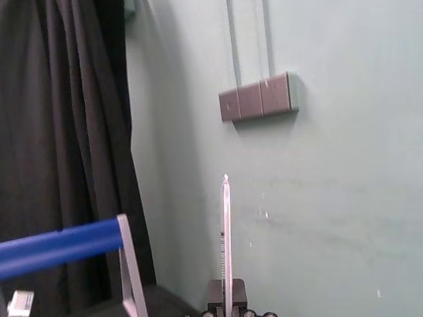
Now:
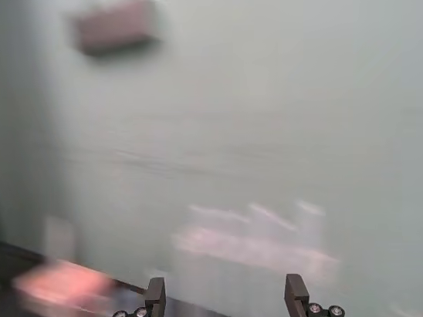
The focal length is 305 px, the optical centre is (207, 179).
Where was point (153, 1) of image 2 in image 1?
[295, 77]
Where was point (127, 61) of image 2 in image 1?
[268, 130]
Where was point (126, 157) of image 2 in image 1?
[262, 218]
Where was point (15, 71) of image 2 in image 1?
[172, 134]
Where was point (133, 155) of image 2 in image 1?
[269, 217]
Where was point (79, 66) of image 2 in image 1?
[224, 133]
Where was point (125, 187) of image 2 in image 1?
[260, 245]
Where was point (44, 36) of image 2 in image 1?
[197, 107]
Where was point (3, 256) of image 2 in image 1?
[156, 299]
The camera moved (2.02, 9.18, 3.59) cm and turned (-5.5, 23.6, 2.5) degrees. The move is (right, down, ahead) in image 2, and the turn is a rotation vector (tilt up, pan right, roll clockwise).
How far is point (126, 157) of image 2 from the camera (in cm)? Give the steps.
Match in image 1: (262, 218)
Lens distortion: small
With the camera's turn undone = (262, 218) rotated by (5.5, -23.6, -2.5) degrees = (135, 189)
Parallax in y = 189 - 157 = 32 px
Pixels from centre = 189 - 179 = 10 px
Depth = (focal length * move down - pixels from centre * move ahead) / parallax = (305 * 9.18 - 10 * 3.59) / 32 = (2799.9 - 35.9) / 32 = 2764 / 32 = 86.4 cm
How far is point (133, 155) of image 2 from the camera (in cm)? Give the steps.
Match in image 1: (269, 217)
Lens distortion: small
With the camera's turn undone = (269, 217) rotated by (5.5, -23.6, -2.5) degrees = (142, 187)
Parallax in y = 187 - 155 = 32 px
Pixels from centre = 187 - 179 = 8 px
Depth = (focal length * move down - pixels from centre * move ahead) / parallax = (305 * 9.18 - 8 * 3.59) / 32 = (2799.9 - 28.72) / 32 = 2771.18 / 32 = 86.6 cm
